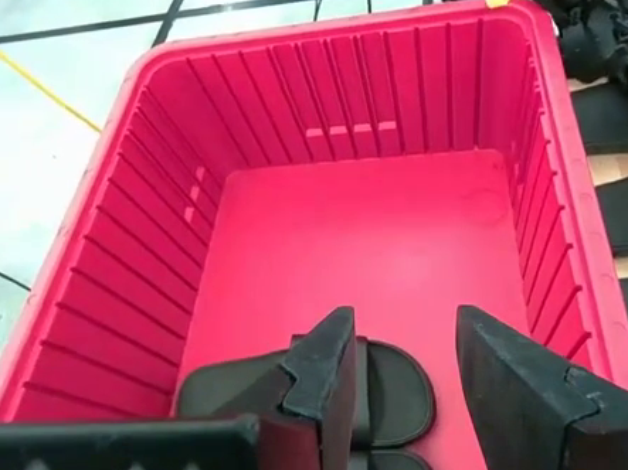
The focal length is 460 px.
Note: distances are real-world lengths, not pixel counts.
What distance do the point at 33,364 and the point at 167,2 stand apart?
9.922 ft

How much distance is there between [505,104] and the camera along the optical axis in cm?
49.6

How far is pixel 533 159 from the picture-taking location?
1.292 ft

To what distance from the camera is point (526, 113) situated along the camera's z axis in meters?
0.42

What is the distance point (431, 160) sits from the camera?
0.60 meters

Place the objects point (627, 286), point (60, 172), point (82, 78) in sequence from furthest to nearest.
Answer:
point (82, 78) → point (60, 172) → point (627, 286)

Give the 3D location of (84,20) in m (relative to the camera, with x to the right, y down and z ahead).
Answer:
(-1.423, -1.343, 3.038)

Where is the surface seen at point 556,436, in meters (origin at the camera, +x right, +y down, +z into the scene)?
(0.033, 0.028, 0.059)

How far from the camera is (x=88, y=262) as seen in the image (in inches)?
16.85

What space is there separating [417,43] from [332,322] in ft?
1.50

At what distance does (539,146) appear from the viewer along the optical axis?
37.3 centimetres

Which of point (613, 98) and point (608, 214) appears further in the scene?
point (613, 98)

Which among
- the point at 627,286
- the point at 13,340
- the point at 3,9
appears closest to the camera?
the point at 13,340

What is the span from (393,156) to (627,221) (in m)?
0.29

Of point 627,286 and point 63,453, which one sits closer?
point 63,453

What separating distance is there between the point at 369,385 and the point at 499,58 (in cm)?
36.5

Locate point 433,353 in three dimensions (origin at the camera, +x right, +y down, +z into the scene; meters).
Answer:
(0.125, 0.124, 0.469)

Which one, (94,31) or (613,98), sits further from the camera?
(94,31)

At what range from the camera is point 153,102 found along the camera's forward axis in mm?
547

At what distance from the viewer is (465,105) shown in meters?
0.53

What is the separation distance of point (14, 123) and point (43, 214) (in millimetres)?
775

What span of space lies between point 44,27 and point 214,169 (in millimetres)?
3177

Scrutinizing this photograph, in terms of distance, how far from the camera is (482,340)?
0.273 feet
